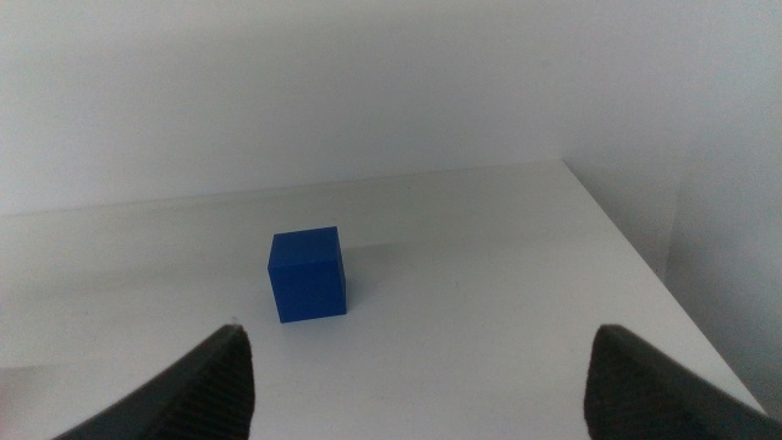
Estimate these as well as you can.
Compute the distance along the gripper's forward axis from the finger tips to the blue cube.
approximately 26.1 centimetres

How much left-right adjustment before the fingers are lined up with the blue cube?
left 6.7 centimetres

